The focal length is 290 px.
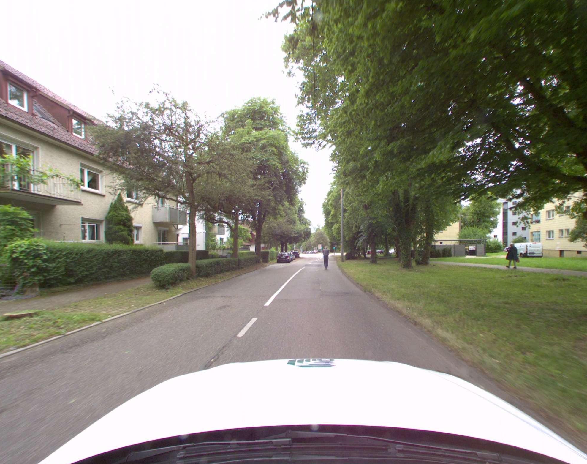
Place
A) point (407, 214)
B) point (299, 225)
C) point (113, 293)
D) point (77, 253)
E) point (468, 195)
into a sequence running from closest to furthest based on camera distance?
point (468, 195) < point (113, 293) < point (77, 253) < point (407, 214) < point (299, 225)

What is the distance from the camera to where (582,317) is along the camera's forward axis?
18.3ft

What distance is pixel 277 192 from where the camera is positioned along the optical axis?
1154 inches

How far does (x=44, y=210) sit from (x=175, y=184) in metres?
6.85

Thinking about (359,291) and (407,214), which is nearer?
(359,291)

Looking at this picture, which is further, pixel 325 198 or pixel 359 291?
pixel 325 198

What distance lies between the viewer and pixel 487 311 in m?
6.21

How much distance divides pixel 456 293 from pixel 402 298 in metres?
2.40

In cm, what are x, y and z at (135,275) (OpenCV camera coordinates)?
(-837, 230, 1563)

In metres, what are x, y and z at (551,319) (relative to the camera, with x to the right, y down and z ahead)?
(5.35, 1.78, 5.62)

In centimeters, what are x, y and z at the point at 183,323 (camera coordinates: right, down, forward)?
(-239, 198, 630)

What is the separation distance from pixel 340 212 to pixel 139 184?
3168 centimetres

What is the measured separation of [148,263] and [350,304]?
1320 cm

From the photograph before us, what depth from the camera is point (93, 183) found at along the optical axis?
59.1 ft

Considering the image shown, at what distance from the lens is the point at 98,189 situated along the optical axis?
1778 cm

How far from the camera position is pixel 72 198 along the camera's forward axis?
15.5 meters

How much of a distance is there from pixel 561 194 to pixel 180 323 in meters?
8.94

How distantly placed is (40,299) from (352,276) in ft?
42.2

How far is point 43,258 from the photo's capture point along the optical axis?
9851 millimetres

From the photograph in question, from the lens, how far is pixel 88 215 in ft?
54.5

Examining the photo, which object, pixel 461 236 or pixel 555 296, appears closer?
pixel 555 296

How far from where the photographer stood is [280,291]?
1086 centimetres

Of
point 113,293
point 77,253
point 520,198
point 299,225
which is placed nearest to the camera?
point 520,198
